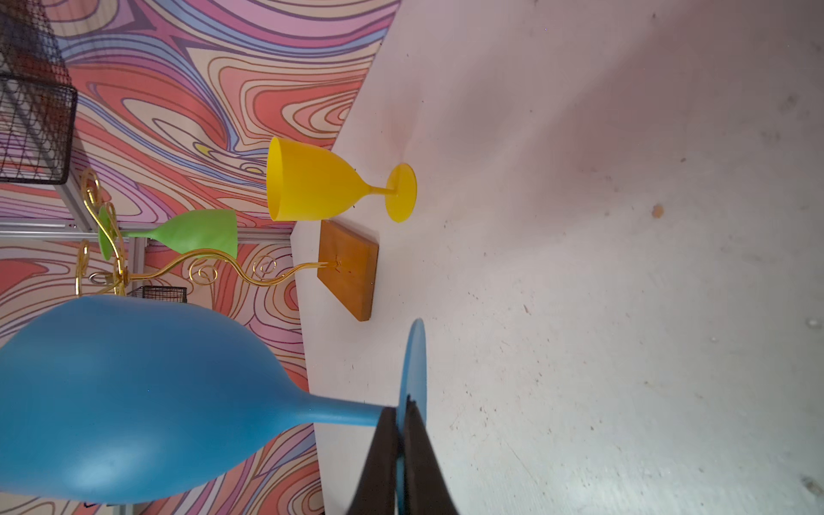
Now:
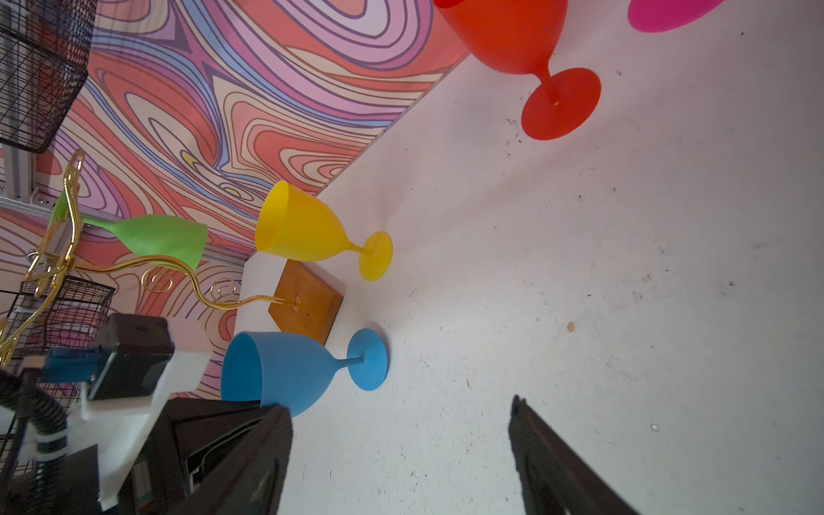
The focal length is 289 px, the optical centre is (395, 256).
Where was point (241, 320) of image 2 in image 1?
[300, 290]
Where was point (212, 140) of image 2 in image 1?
[215, 121]
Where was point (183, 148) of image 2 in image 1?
[194, 140]
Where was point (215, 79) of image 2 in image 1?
[190, 51]
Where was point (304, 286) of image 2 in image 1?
[341, 244]
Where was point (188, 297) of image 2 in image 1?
[251, 279]
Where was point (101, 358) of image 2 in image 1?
moved
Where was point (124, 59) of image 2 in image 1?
[103, 63]
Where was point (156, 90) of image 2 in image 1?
[144, 86]
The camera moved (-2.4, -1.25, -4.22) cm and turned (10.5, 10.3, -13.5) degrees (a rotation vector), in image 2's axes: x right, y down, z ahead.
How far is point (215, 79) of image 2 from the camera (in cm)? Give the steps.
Match in image 1: (190, 51)
Lens distortion: small, but non-square pixels can throw off triangulation
Estimated depth ≈ 47.3 cm
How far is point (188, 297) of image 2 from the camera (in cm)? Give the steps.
Match in image 1: (251, 279)
Lens distortion: small
Without the rotation = (251, 279) rotated by (-10.5, -10.3, 13.5) degrees = (167, 293)
Shift in x = 167 - 188 = -21 px
Pixels from centre = 167 - 395 = -228 px
Depth = (focal length × move right - pixels from centre × move ahead) / shift = (289 × (-2.4) - (-228) × (-4.22)) / (-21) = (-693.6 - 962.16) / (-21) = -1655.76 / (-21) = 78.8 cm
